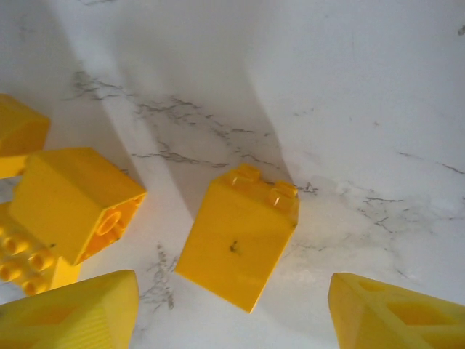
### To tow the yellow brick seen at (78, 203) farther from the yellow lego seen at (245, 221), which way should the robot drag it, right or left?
left

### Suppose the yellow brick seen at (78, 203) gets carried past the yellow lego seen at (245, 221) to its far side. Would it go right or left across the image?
right

